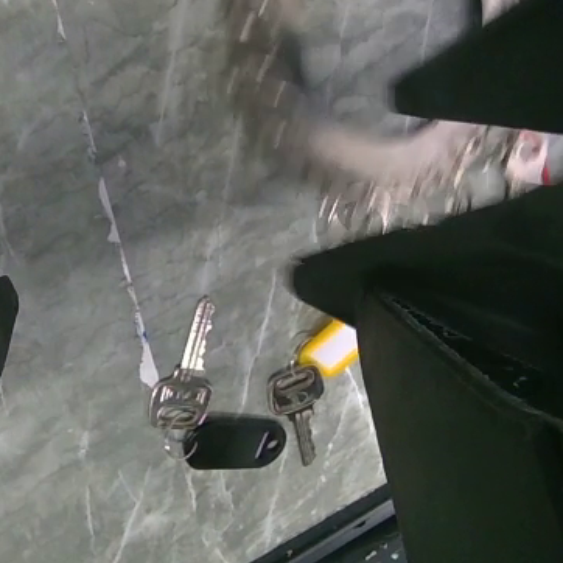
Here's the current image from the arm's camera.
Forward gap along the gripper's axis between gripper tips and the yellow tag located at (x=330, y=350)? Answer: 3.8 centimeters or so.
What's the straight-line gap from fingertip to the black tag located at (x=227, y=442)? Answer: Something like 12.1 centimeters.
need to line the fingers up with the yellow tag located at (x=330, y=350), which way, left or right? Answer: Right for the yellow tag located at (x=330, y=350).
